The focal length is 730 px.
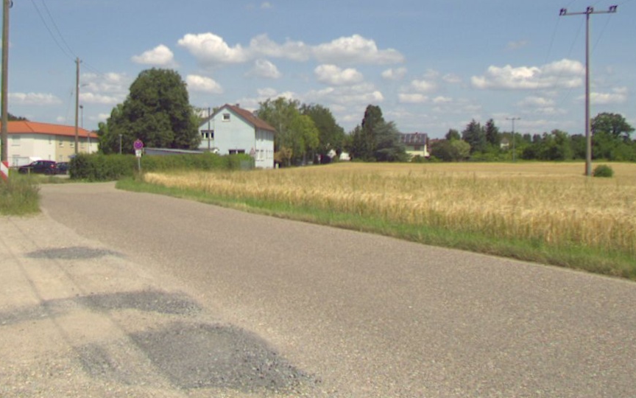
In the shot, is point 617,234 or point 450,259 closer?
point 450,259

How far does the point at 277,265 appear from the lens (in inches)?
376

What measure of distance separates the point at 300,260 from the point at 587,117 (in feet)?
176

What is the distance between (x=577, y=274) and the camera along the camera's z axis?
904 centimetres

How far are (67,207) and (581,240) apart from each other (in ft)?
46.3

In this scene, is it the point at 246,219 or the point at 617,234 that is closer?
the point at 617,234

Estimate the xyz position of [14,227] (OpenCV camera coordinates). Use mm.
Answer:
(-6569, 640, 15179)

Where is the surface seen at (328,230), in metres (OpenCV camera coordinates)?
(0.15, 0.56, 14.20)

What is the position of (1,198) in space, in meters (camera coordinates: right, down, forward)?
(-8.56, 0.04, 18.92)

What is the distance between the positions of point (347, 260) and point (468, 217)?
4.71 metres

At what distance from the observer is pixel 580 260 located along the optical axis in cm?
955

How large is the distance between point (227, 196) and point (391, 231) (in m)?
12.6

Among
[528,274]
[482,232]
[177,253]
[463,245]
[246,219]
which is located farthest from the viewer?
[246,219]

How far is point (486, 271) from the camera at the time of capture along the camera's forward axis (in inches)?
355

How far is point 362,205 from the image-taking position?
1682cm

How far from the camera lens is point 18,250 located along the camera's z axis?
11.1 meters

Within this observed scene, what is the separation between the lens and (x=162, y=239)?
1251cm

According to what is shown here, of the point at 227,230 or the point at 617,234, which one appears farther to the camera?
the point at 227,230

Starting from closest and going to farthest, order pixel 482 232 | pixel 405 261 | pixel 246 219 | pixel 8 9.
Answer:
pixel 405 261, pixel 482 232, pixel 246 219, pixel 8 9

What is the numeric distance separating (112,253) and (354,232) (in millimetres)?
4977

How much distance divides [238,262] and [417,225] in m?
5.16

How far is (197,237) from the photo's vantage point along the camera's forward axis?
12697mm

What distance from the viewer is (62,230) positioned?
14441mm
